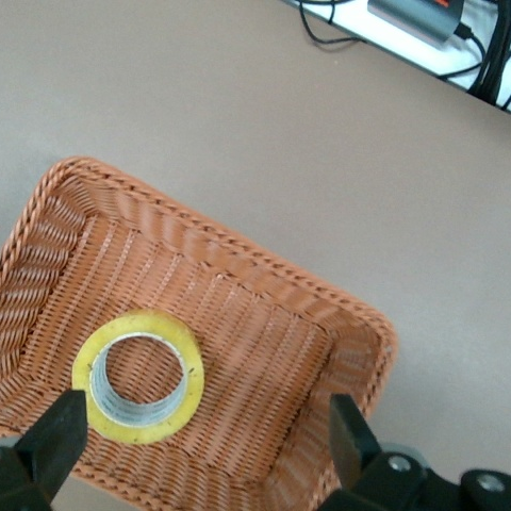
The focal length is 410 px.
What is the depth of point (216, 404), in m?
0.412
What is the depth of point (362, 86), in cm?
43.6
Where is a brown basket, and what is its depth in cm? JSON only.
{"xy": [99, 247], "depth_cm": 40.1}
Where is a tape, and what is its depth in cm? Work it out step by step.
Position in the image: (120, 419)
Endpoints: (114, 319), (166, 436)
Apparent span = √((166 − 114)² + (436 − 319)²) = 128 px
True span ≈ 11.1 cm
Depth = focal length × true span / apparent span = 410 × 11.1 / 128 = 35.6 cm
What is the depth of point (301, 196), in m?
0.428
